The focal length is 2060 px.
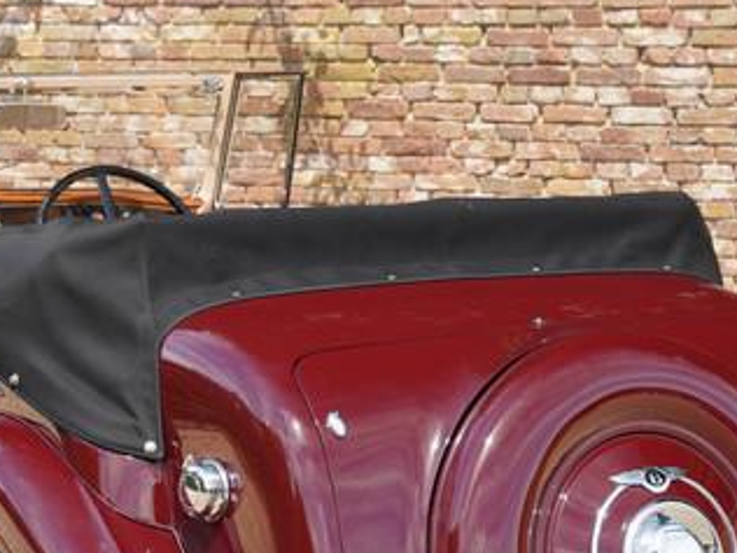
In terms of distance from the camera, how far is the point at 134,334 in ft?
12.1

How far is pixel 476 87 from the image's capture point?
25.3 ft

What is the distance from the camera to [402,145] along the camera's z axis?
7.83 m

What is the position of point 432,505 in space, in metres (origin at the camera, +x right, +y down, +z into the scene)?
(0.11, 0.38, 3.40)

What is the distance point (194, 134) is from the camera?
211 inches

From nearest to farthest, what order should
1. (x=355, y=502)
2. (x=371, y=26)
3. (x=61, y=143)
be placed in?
1. (x=355, y=502)
2. (x=61, y=143)
3. (x=371, y=26)

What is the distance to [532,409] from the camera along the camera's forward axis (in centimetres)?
343

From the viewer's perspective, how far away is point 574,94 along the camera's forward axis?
7587 mm

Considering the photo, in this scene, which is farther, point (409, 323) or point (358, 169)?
point (358, 169)

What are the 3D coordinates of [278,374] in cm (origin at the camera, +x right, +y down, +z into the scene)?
(-15, 17, 349)

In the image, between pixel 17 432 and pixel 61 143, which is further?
pixel 61 143

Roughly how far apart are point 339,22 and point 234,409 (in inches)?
178

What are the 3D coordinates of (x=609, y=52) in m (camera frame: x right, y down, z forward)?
(0.87, -0.80, 7.53)

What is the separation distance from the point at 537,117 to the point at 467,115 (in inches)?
10.6

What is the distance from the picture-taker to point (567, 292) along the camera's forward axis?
3.94m

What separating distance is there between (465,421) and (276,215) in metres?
0.63

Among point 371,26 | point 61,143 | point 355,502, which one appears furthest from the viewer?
point 371,26

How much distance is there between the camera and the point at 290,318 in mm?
3681

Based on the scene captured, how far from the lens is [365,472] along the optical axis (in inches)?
134

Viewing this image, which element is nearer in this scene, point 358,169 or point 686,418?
point 686,418

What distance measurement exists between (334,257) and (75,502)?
70cm

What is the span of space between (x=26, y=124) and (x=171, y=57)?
2.98 meters

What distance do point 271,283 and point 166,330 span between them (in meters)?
0.24
